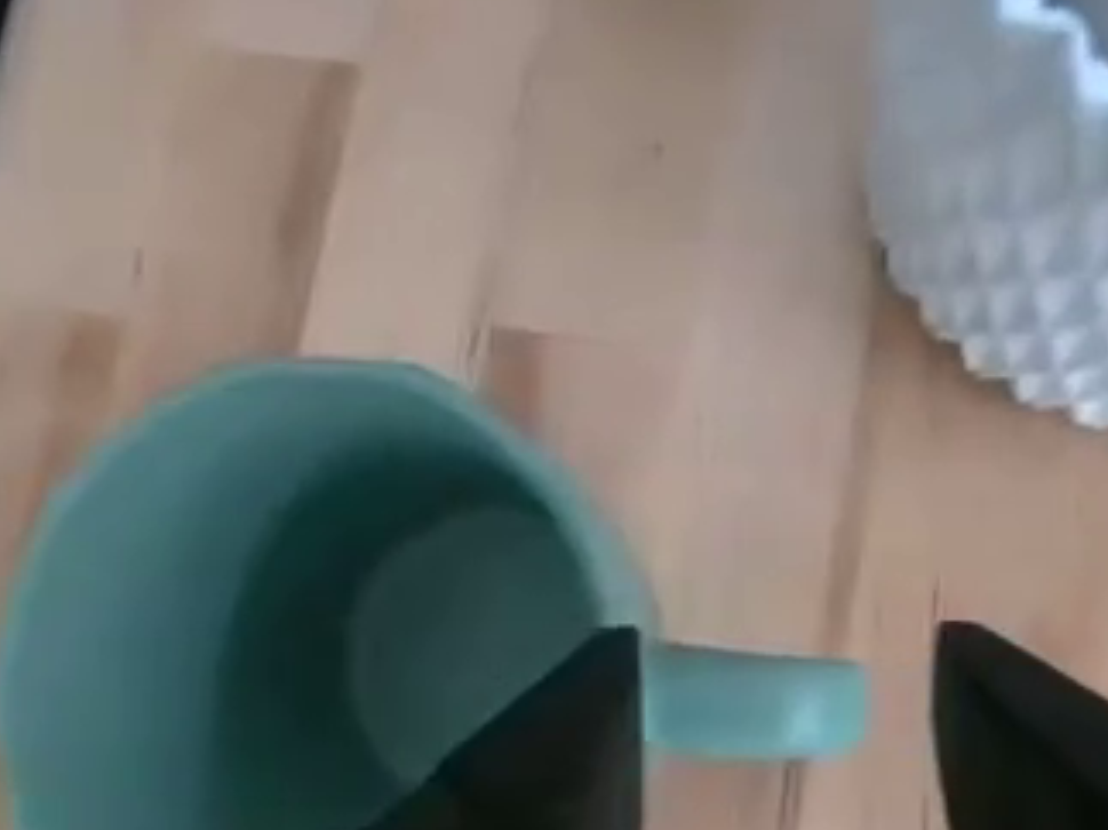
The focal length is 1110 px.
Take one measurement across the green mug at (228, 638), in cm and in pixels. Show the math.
Actual size ≈ 8.3 cm
Endpoints: (12, 789), (519, 437)
Size in the image = sqrt((519 - 12)^2 + (789 - 437)^2) = 617 px
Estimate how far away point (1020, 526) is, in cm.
23.1
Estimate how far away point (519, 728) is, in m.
0.080
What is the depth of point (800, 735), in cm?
15.5
